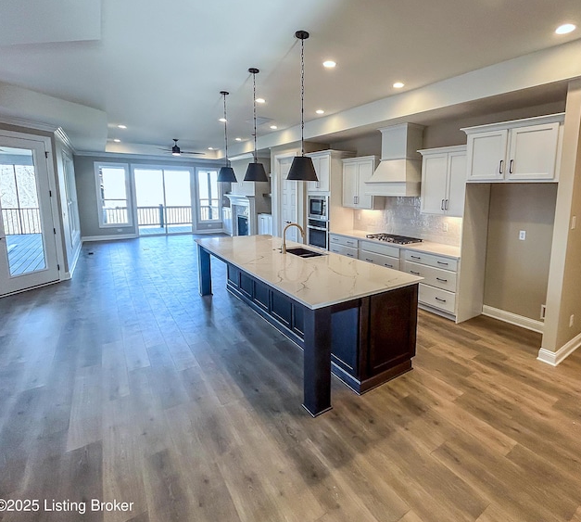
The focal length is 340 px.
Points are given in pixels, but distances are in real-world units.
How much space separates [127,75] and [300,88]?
6.63 ft

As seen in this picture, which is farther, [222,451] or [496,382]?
[496,382]

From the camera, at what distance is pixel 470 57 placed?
315 centimetres

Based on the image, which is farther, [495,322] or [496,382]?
[495,322]

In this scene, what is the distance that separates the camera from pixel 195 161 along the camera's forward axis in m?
11.6

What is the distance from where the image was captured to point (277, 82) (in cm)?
404

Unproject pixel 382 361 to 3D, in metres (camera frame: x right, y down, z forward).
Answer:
(0.77, 0.84, 2.83)

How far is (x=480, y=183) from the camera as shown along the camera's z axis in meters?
3.83

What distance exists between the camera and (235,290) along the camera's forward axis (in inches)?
202

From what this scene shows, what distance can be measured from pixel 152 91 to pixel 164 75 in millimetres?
763

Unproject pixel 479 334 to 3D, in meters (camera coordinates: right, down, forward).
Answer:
(2.17, 0.84, 3.86)

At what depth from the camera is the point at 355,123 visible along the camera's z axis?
5.11 metres

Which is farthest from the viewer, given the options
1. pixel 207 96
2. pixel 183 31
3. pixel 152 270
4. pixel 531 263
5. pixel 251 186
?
pixel 251 186

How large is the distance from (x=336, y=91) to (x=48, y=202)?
16.3 feet

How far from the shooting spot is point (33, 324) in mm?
4066

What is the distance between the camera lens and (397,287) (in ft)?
8.84

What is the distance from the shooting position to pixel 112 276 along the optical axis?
626 cm

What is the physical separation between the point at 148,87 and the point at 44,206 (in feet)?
9.58

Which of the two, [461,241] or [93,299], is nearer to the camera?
[461,241]

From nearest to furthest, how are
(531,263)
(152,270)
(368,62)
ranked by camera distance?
(368,62), (531,263), (152,270)

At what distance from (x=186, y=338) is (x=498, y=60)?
4.20 meters

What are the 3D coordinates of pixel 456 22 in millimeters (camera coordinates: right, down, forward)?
(1247, -1790, 2542)

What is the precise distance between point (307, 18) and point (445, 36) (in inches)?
46.1
